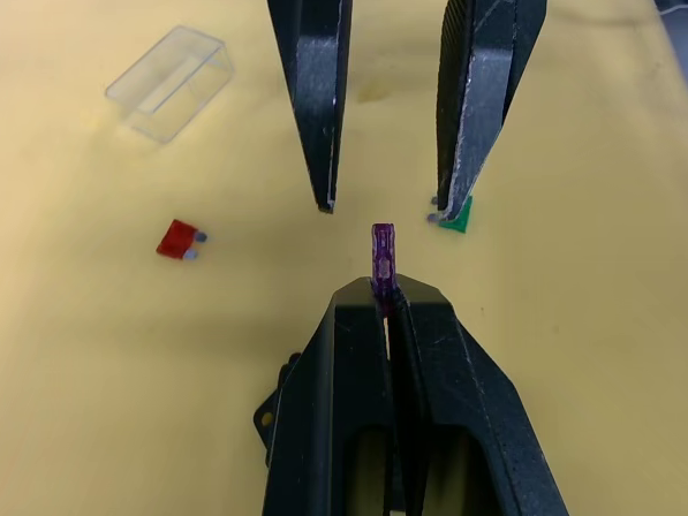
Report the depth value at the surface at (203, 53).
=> 0.266 m
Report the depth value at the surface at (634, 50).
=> 0.248 m
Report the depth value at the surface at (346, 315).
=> 0.075 m
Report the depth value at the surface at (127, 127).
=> 0.258 m
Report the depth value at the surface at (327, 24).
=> 0.087 m
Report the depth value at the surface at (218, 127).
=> 0.250 m
